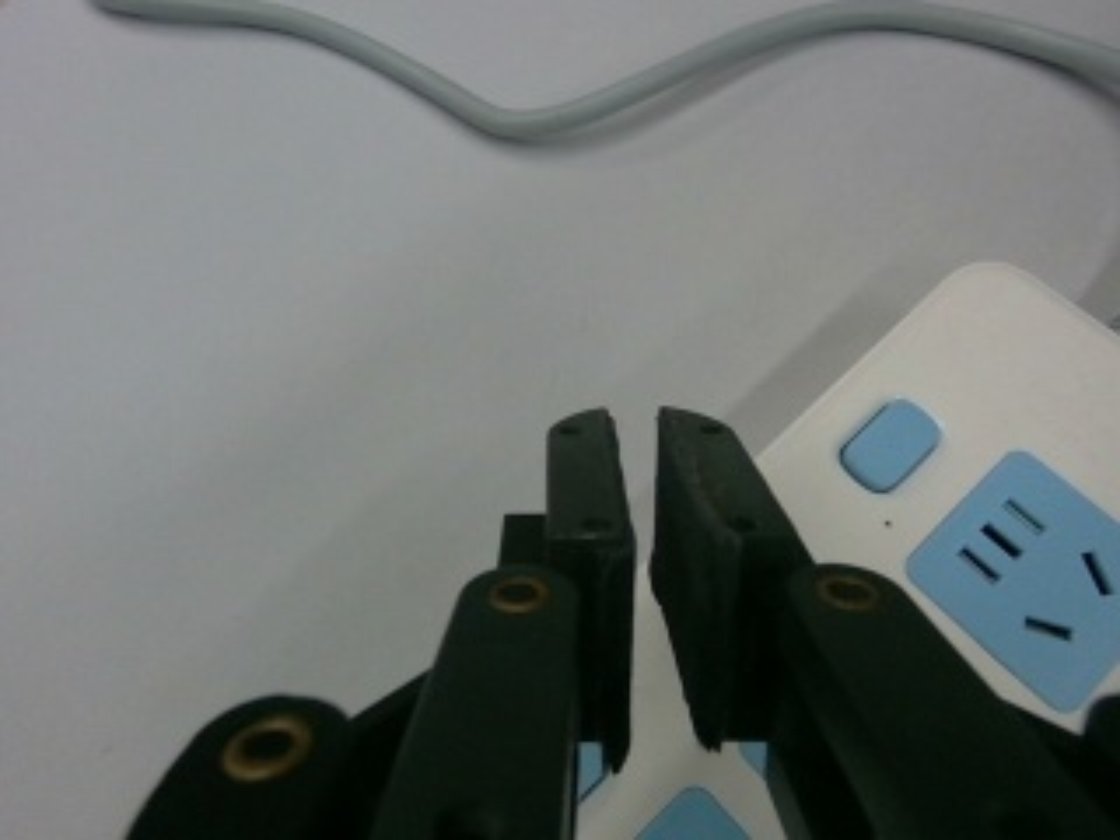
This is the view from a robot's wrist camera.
the blue button - width: 1.2 centimeters
Distance (the blue button seen at (890, 442), the white power strip seen at (1041, 526)): 2.9 centimeters
the white power strip distance from lens: 13.5 centimeters
